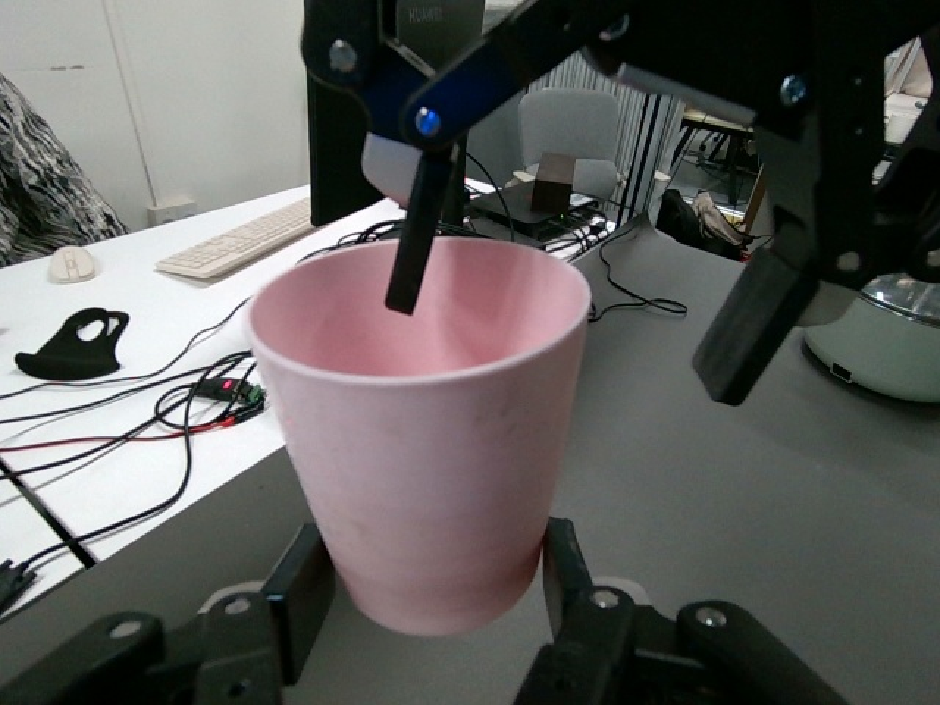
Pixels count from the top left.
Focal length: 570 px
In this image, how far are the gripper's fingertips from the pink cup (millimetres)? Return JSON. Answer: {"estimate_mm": 90}
